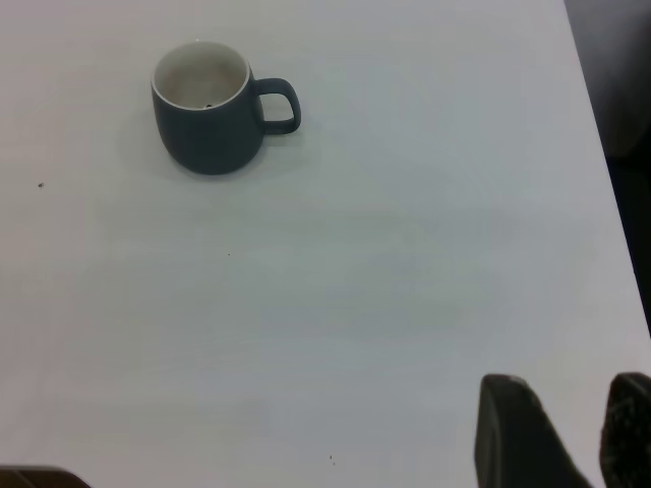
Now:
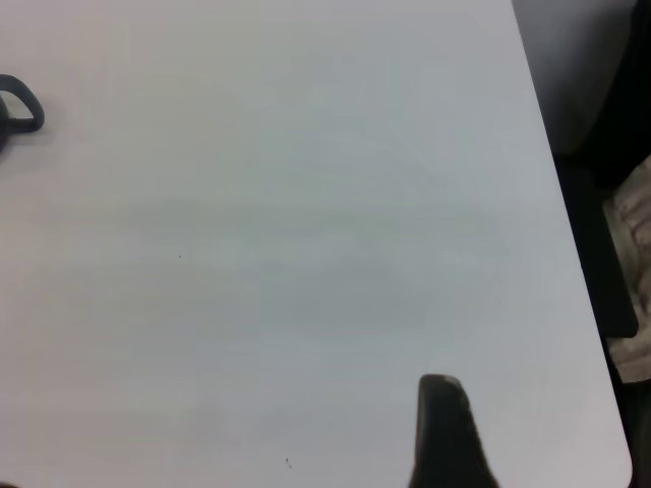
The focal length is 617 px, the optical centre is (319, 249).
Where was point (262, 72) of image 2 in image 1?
[311, 73]
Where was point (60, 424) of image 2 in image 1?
[112, 411]
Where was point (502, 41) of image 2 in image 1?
[554, 40]
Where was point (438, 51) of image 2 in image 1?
[488, 50]
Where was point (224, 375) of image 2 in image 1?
[269, 369]
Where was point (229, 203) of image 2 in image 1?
[276, 201]
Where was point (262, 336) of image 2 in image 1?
[307, 332]
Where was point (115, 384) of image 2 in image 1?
[165, 375]
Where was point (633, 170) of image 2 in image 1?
out of view
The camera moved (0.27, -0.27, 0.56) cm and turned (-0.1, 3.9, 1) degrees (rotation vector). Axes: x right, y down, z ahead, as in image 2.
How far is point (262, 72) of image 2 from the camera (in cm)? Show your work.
In image 1: (311, 73)
Lens distortion: small
With the camera's turn undone = (311, 73) rotated by (0.1, -3.9, -1) degrees = (266, 72)
Shift in x = 266 - 262 = 4 px, too small to triangulate
Depth ≈ 63.3 cm
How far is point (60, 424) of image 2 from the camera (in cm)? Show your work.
In image 1: (112, 411)
Lens distortion: small
With the camera's turn undone = (112, 411) rotated by (0.1, -3.9, -1) degrees = (67, 418)
Shift in x = 67 - 60 = 7 px, too small to triangulate
Depth ≈ 44.9 cm
